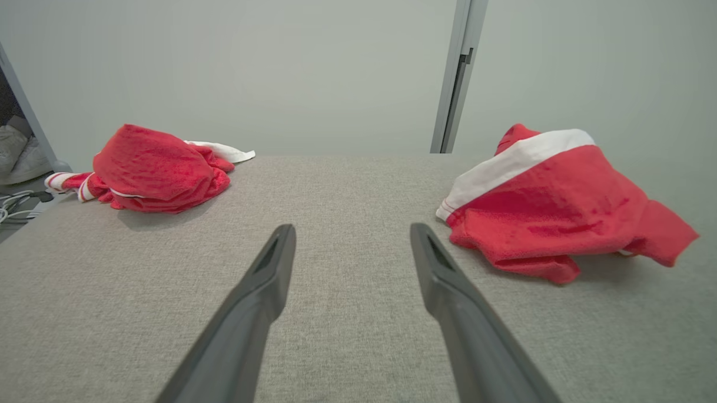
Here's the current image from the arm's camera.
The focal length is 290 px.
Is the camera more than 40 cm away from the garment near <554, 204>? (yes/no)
No
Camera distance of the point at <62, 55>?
Depth: 54 cm.
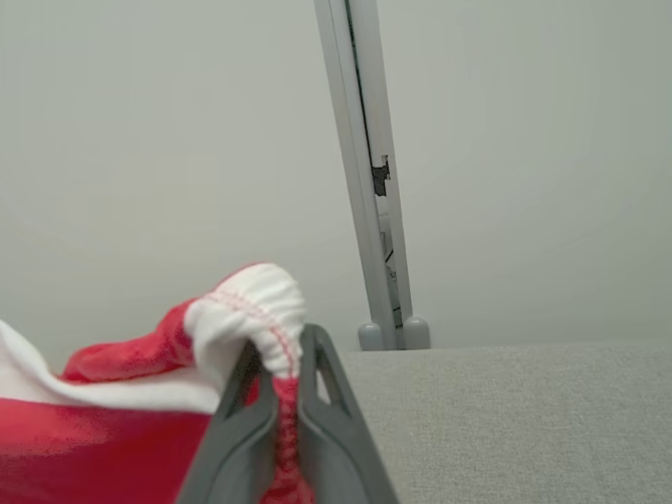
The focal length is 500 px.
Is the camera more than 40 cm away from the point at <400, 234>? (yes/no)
Yes
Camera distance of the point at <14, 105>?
Depth: 71 cm.
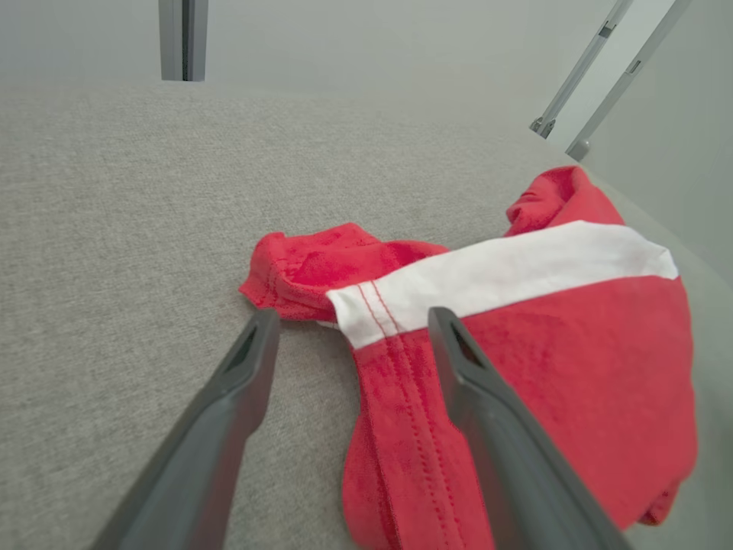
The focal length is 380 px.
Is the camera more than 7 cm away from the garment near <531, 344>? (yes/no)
Yes
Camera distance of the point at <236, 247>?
Depth: 18 cm.
